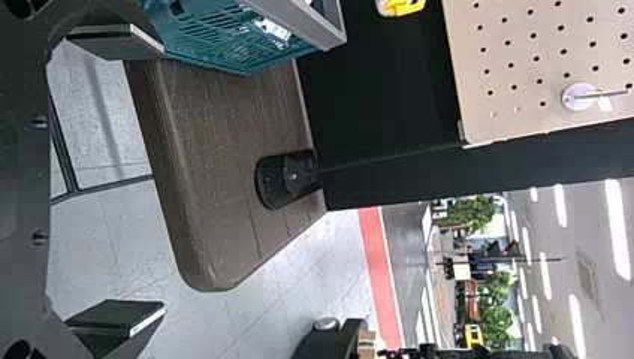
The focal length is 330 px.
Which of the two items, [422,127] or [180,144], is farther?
[422,127]

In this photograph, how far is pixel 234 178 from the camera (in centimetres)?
39.2

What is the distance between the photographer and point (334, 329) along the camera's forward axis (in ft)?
6.366

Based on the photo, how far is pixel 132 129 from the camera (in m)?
1.074

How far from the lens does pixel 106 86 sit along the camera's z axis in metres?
1.012

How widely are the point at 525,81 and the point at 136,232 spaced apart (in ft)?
3.734

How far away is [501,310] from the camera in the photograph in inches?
217.42

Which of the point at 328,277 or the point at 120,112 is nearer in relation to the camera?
the point at 120,112

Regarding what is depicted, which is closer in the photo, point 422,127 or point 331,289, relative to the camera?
point 422,127

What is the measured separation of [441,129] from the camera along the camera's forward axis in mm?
505

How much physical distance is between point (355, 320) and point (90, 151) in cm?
168.7

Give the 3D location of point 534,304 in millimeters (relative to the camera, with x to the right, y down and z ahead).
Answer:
(3351, 1997, 5077)

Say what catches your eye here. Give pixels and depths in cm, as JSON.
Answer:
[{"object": "brown platform", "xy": [217, 186], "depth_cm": 36.5}]

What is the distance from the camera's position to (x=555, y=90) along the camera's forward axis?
418 mm

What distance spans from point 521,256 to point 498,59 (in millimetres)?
5787

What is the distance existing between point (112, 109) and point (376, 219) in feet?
8.561

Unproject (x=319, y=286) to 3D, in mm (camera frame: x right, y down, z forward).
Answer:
(-19, 735, 2198)

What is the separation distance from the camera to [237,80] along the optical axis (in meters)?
0.429
